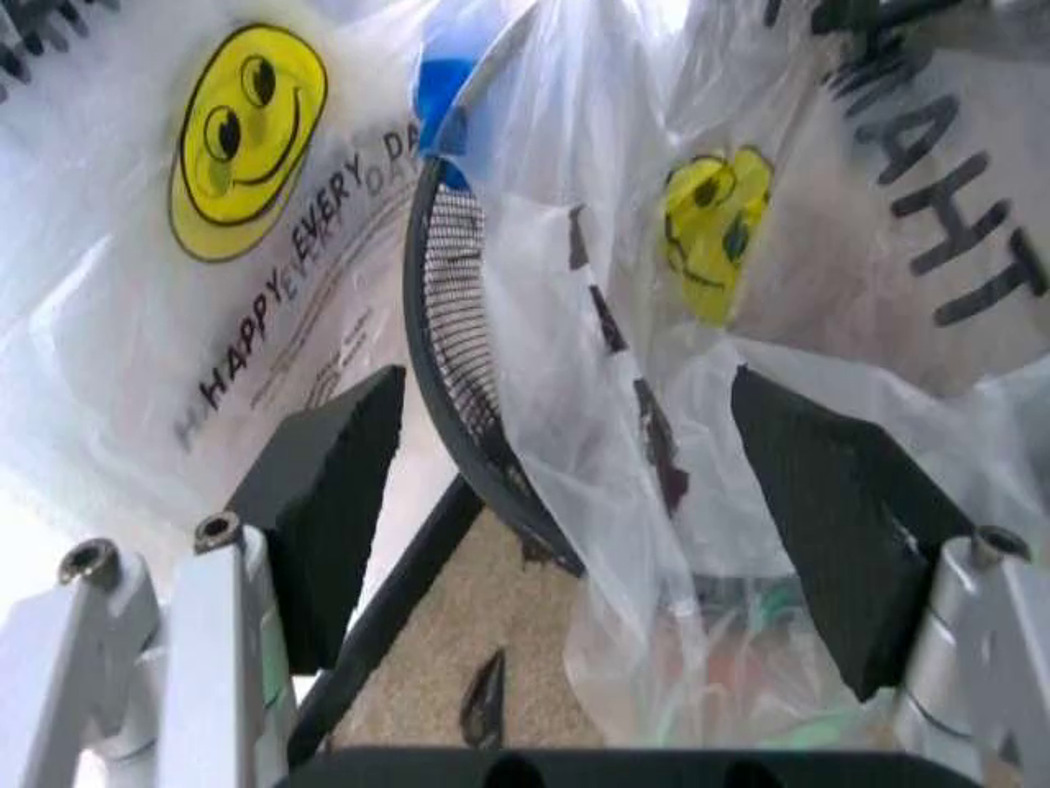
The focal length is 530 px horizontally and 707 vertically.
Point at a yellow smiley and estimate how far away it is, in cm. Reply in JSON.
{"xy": [256, 102], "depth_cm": 29.6}
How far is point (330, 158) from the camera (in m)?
0.335
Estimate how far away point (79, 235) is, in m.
0.224
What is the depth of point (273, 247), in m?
0.310
